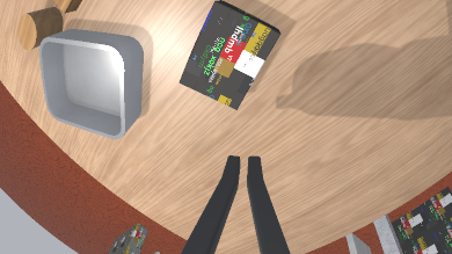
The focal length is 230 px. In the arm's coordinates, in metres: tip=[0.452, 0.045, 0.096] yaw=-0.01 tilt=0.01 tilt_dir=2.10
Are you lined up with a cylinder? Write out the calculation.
Cylinder: pixel (38, 27)
Going straight down, the gripper lands at: (249, 111)
Offset right in the image ≈ -0.207 m
Offset up in the image ≈ 0.114 m
Image right, in the arm's axes = (cos(yaw), sin(yaw)) = (cos(-0.01), sin(-0.01)) = (1.000, -0.010)
Image up, in the arm's axes = (-sin(yaw), cos(yaw)) = (0.010, 1.000)
Move = offset right × image right + offset up × image up = -0.207 × (1.000, -0.010) + 0.114 × (0.010, 1.000) = (-0.206, 0.116) m
Goal = tip + move = (0.452, 0.045) + (-0.206, 0.116) = (0.246, 0.161) m
Length of the move = √((-0.206)² + 0.116²) = 0.236 m
Lined up (within 0.02 m)? 0.236 ≥ 0.02, so no
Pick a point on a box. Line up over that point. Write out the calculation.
Box: pixel (228, 53)
Going straight down, the gripper lands at: (249, 111)
Offset right in the image ≈ -0.015 m
Offset up in the image ≈ 0.065 m
Image right, in the arm's axes = (cos(yaw), sin(yaw)) = (cos(-0.01), sin(-0.01)) = (1.000, -0.010)
Image up, in the arm's axes = (-sin(yaw), cos(yaw)) = (0.010, 1.000)
Move = offset right × image right + offset up × image up = -0.015 × (1.000, -0.010) + 0.065 × (0.010, 1.000) = (-0.014, 0.065) m
Goal = tip + move = (0.452, 0.045) + (-0.014, 0.065) = (0.438, 0.110) m
Length of the move = √((-0.014)² + 0.065²) = 0.066 m
Lined up before the move (within 0.02 m)? 0.066 ≥ 0.02, so no
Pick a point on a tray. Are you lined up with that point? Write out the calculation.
Tray: pixel (93, 80)
Going straight down, the gripper lands at: (249, 111)
Offset right in the image ≈ -0.173 m
Offset up in the image ≈ 0.039 m
Image right, in the arm's axes = (cos(yaw), sin(yaw)) = (cos(-0.01), sin(-0.01)) = (1.000, -0.010)
Image up, in the arm's axes = (-sin(yaw), cos(yaw)) = (0.010, 1.000)
Move = offset right × image right + offset up × image up = -0.173 × (1.000, -0.010) + 0.039 × (0.010, 1.000) = (-0.173, 0.041) m
Goal = tip + move = (0.452, 0.045) + (-0.173, 0.041) = (0.279, 0.086) m
Length of the move = √((-0.173)² + 0.041²) = 0.178 m
Lined up (within 0.02 m)? 0.178 ≥ 0.02, so no
